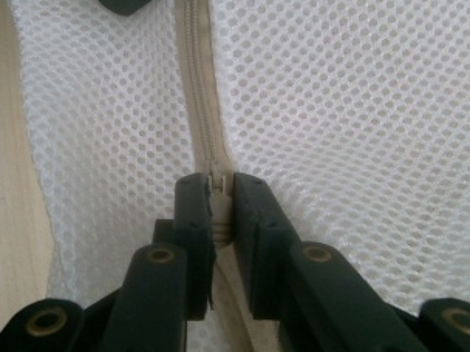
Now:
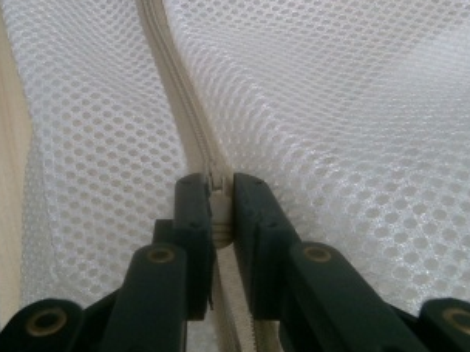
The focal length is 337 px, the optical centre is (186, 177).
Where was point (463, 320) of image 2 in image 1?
on the gripper
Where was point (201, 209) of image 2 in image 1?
on the gripper
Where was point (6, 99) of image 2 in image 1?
[28, 173]
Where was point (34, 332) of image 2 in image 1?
on the gripper
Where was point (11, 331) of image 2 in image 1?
on the gripper
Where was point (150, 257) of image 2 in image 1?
on the gripper
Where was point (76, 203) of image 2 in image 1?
hidden
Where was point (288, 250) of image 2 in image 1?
on the gripper
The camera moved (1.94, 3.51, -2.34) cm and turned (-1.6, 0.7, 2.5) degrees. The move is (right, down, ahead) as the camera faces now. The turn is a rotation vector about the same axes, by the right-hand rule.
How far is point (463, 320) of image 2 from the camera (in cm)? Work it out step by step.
Same point in image 1: it moves with the camera, so can't triangulate
Depth ≈ 5.4 cm
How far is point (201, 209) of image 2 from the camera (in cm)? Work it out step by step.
Same point in image 1: it moves with the camera, so can't triangulate
Depth ≈ 7.8 cm
